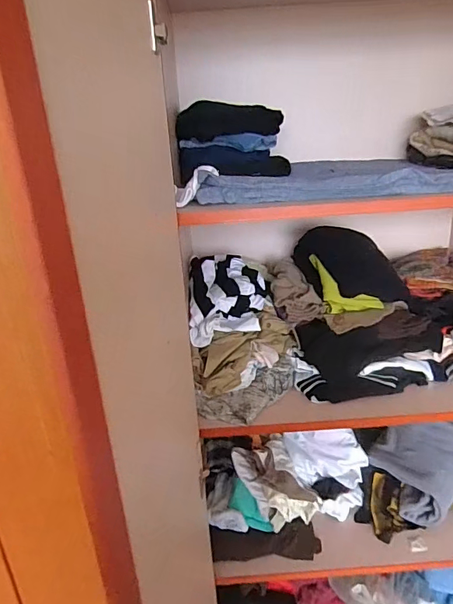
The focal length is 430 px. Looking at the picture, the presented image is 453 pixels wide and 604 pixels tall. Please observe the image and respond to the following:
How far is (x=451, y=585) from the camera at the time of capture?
136.6 cm

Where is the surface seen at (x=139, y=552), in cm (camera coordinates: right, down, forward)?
(-15.2, 43.9, 75.8)

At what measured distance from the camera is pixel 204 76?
1268mm

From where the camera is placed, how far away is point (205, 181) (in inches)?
30.01

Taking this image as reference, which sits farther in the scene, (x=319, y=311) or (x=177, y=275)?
(x=319, y=311)

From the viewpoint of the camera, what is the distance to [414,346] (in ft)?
3.966

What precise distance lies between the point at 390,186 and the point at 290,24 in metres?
0.811

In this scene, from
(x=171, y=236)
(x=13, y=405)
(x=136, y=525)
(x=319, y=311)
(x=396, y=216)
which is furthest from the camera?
(x=396, y=216)

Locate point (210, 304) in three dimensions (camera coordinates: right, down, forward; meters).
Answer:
(-0.037, 0.006, 1.005)

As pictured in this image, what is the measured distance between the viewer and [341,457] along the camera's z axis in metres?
1.230

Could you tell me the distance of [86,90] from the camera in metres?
0.491

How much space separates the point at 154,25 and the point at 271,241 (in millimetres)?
850

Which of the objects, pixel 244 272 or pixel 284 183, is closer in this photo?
pixel 284 183

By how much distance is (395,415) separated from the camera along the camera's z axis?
0.946 m

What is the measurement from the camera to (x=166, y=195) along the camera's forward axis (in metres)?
0.659

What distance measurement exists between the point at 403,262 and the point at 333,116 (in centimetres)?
54.6

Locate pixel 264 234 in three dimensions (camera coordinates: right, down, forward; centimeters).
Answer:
(12.2, -21.8, 139.7)

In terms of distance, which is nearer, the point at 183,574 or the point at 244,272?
the point at 183,574

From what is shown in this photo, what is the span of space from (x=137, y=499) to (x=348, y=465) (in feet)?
2.262

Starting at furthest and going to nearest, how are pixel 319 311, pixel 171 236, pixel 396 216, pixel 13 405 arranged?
pixel 396 216, pixel 319 311, pixel 13 405, pixel 171 236

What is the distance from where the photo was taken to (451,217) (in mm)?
1420

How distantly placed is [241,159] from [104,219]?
1.795ft

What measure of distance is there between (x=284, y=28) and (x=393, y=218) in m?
0.699
